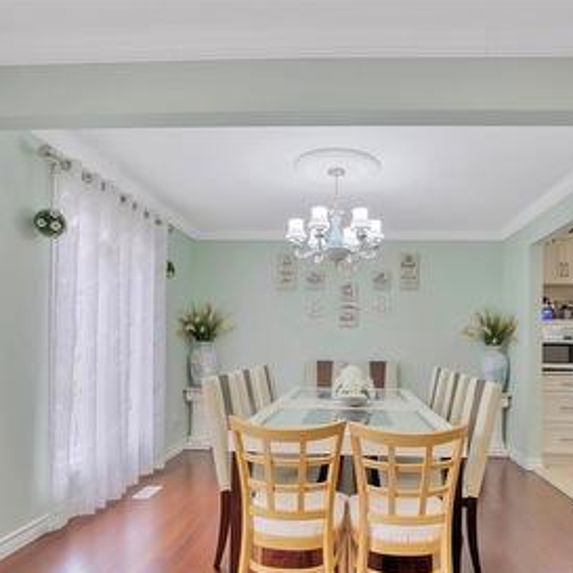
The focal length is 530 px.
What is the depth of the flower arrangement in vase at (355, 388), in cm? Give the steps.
Edges: (331, 391), (373, 391)
Real size ≈ 28.7 cm
Size in the image = 373 - 331 = 42 px
Depth = focal length * real size / size in the image = 530 * 28.7 / 42 = 362.2 cm
